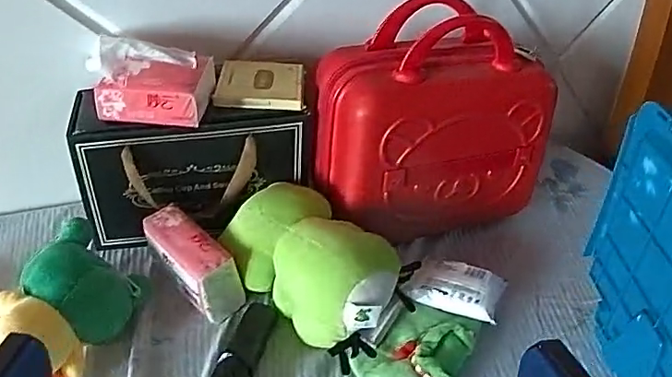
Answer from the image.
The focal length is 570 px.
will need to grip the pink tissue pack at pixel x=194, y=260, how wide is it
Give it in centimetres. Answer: Probably around 6.0cm.
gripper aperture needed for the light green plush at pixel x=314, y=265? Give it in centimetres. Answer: My estimate is 11.3cm.
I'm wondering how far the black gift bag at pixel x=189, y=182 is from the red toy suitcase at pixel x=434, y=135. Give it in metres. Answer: 0.288m
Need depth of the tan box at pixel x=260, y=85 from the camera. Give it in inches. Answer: Depth: 26.2in.
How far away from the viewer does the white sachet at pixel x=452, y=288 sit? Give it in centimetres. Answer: It's 60.5cm away.
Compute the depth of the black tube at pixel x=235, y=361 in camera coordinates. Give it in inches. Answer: That's 21.7in.
